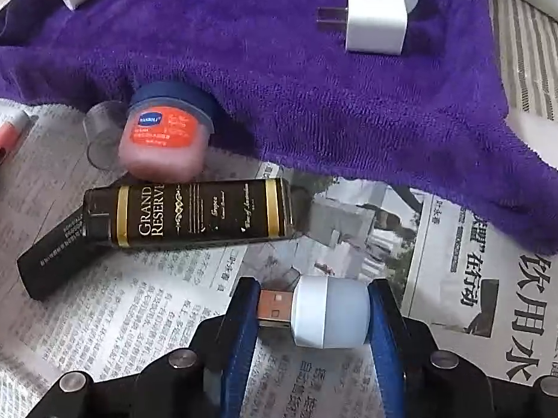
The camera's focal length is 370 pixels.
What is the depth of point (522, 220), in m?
0.124
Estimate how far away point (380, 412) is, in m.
0.106
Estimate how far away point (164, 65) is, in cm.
13.0
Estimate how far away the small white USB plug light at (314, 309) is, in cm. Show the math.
Real size ≈ 2.2 cm
Endpoints: (314, 275), (314, 347)
Apparent size = 347 − 275 = 72 px
Depth = focal length × real size / apparent size = 370 × 2.2 / 72 = 11.3 cm
